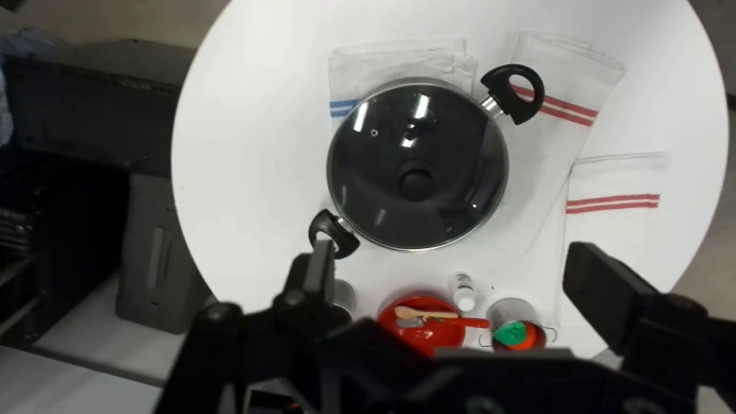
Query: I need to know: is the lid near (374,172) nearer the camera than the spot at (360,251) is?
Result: Yep
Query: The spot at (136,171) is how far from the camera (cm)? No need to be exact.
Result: Roughly 106 cm from the viewpoint.
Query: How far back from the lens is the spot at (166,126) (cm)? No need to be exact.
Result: 99 cm or so.
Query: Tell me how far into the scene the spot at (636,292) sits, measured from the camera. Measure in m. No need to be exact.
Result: Depth: 0.13 m.
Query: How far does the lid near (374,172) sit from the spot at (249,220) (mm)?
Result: Roughly 295 mm.
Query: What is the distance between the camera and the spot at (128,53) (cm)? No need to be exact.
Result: 124 cm from the camera.
